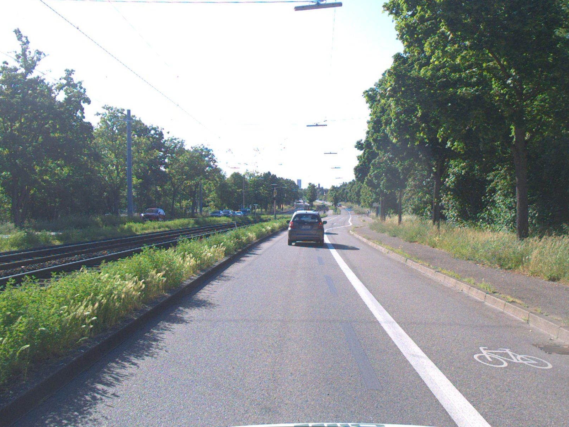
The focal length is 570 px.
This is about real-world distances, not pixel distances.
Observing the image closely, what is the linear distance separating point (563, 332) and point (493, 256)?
8.36m

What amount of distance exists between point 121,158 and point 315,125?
30745 millimetres

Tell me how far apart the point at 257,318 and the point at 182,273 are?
285 cm

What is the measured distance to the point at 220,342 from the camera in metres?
6.70

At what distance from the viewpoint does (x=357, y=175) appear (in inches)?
2052

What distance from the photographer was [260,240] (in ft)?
91.7

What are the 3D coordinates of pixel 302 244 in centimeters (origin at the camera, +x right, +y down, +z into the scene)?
(83, 135, 2639)

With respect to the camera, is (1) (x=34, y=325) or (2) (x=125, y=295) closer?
(1) (x=34, y=325)

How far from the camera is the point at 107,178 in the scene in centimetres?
6949

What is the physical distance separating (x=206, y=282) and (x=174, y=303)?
2992mm

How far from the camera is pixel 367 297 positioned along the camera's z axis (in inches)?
406

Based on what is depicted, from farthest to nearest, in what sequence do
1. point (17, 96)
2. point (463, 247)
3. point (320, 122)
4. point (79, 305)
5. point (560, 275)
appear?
point (320, 122) → point (17, 96) → point (463, 247) → point (560, 275) → point (79, 305)

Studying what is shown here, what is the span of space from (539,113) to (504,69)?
5.82 ft

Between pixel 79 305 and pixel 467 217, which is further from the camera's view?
pixel 467 217

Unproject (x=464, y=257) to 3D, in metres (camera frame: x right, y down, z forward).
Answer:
(5.58, 1.30, 17.62)

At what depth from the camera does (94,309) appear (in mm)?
6508

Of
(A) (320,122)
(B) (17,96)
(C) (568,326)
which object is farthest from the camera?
(A) (320,122)

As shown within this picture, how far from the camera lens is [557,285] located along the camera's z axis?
11053 mm

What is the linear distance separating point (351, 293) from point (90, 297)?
5.38 m

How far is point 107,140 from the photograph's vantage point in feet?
223

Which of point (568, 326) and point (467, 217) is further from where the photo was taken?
point (467, 217)

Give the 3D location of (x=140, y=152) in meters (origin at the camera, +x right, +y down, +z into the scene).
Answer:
(-17.98, -7.28, 72.51)

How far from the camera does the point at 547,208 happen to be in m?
25.8
